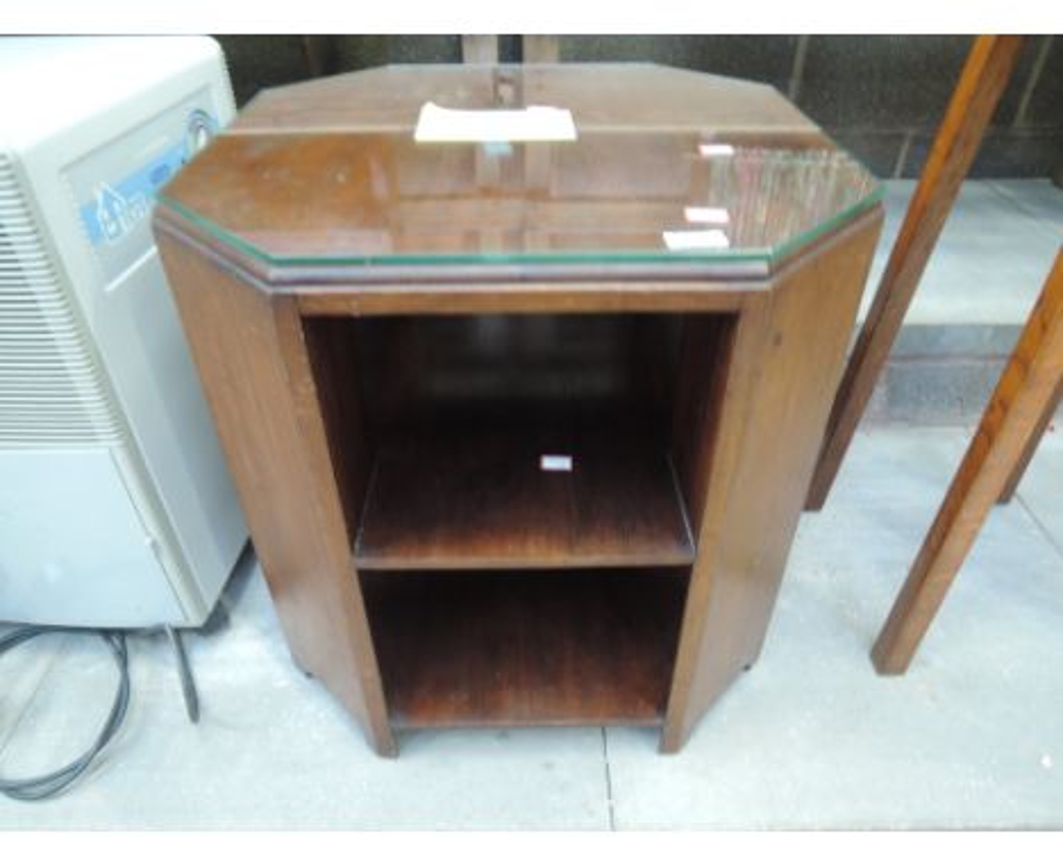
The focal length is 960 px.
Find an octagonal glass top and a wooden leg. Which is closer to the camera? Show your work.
Octagonal glass top: at (521, 167), depth: about 82.5 cm
Wooden leg: at (916, 241), depth: about 110.9 cm
Compare the depths: 82.5 < 110.9
Answer: octagonal glass top
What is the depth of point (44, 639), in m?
1.224
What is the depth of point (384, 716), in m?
1.030
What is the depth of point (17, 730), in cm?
111.6
